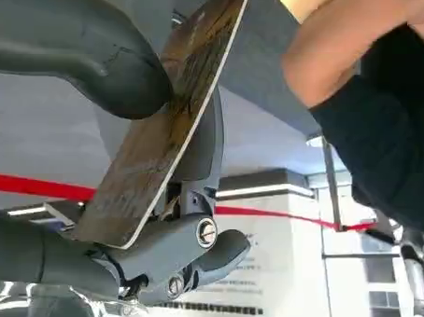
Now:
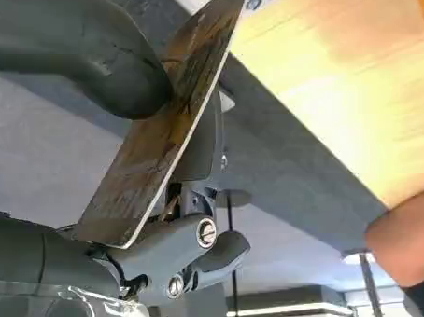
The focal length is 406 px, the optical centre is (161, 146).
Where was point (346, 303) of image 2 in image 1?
[309, 186]
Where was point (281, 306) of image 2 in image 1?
[249, 188]
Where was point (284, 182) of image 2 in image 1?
[251, 60]
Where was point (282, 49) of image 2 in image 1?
out of view
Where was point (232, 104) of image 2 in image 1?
out of view
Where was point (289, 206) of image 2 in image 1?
[257, 87]
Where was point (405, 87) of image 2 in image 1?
out of view
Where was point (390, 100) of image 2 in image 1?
out of view
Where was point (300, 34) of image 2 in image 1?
out of view
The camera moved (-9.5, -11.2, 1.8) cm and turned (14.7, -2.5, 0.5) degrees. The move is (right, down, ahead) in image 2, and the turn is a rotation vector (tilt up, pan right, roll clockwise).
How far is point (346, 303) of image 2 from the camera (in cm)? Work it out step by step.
Match in image 1: (309, 186)
Lens distortion: small
Corrected for the turn = (309, 186) rotated by (-14.7, 2.5, -0.5) degrees = (340, 297)
Disparity in x = 340 − 346 = -6 px, too small to triangulate
Estimated depth ≈ 552.1 cm
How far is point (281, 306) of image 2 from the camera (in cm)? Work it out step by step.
Match in image 1: (249, 188)
Lens distortion: small
Corrected for the turn = (249, 188) rotated by (-14.7, 2.5, -0.5) degrees = (275, 299)
Disparity in y = 299 − 306 = -7 px, too small to triangulate
Estimated depth ≈ 539.7 cm
